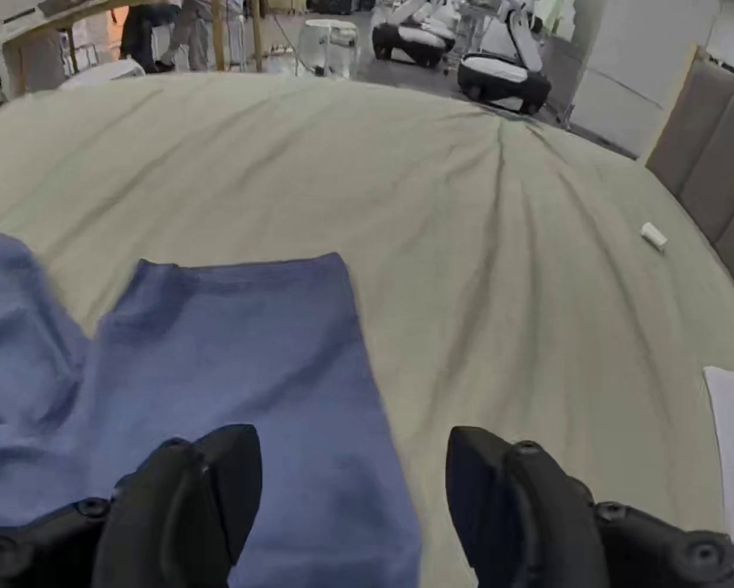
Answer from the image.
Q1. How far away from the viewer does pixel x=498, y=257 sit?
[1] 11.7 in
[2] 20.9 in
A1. 1

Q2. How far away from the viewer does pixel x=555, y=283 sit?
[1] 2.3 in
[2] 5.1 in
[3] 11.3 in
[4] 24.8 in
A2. 3

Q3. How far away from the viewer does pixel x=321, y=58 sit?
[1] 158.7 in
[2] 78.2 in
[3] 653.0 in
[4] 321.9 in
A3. 2

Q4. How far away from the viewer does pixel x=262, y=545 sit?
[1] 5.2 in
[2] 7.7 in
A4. 1

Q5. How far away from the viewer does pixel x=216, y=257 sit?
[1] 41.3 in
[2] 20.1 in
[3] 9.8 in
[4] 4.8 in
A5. 3

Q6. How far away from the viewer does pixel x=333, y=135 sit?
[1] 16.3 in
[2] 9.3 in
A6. 1

